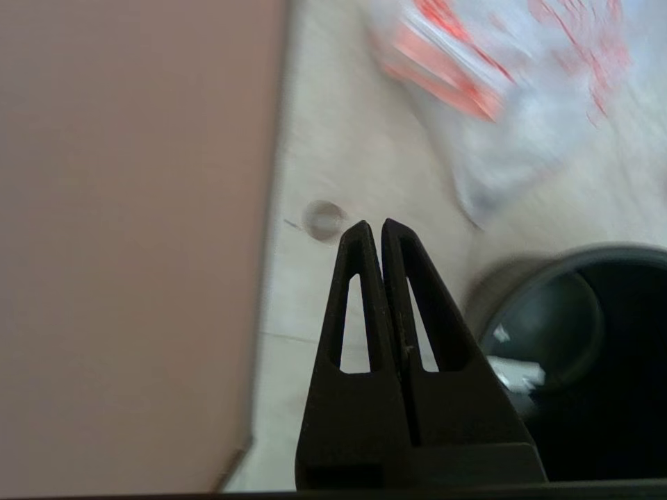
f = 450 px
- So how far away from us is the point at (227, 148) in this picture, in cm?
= 50.8
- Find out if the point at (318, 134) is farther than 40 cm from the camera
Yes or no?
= yes
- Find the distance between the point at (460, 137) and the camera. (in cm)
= 62.4
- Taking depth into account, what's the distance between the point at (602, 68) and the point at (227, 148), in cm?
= 45.8
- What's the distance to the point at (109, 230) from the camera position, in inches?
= 12.5
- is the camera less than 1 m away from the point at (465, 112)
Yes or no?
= yes
